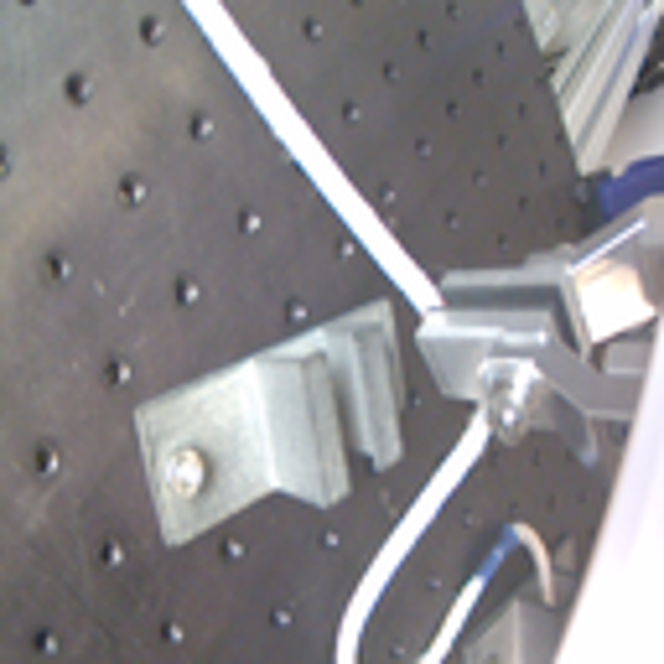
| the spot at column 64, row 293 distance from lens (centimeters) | 12.3 |
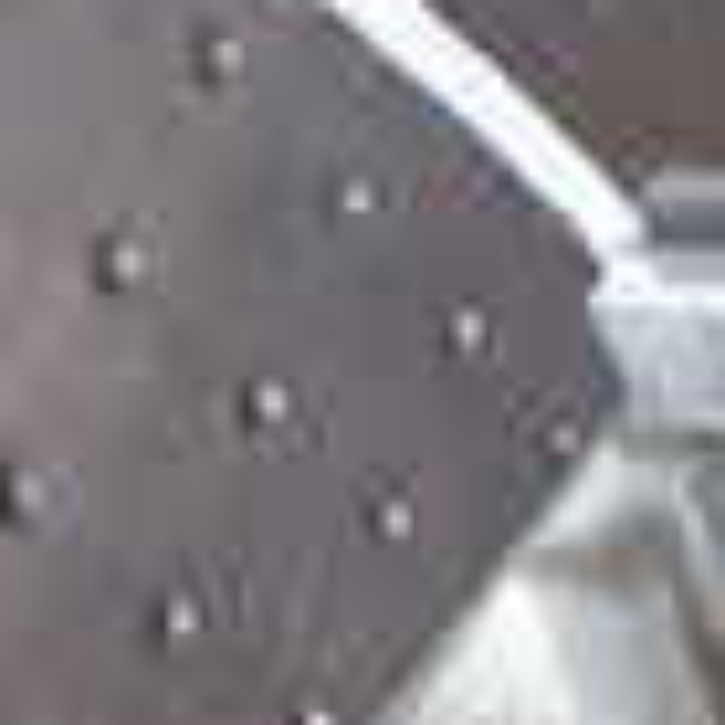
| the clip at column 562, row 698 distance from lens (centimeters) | 17.5 |
